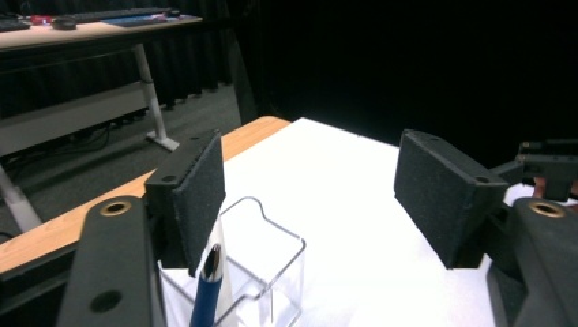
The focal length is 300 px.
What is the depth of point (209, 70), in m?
2.466
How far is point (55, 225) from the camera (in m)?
0.375
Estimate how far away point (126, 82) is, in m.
1.912
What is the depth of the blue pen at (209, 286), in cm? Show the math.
Actual size ≈ 1.1 cm
Edge pixels: (197, 284), (220, 288)
Apparent size = sqrt((220 - 197)^2 + (288 - 284)^2) = 23 px
Distance = focal length * actual size / apparent size = 300 * 1.1 / 23 = 14.3 cm
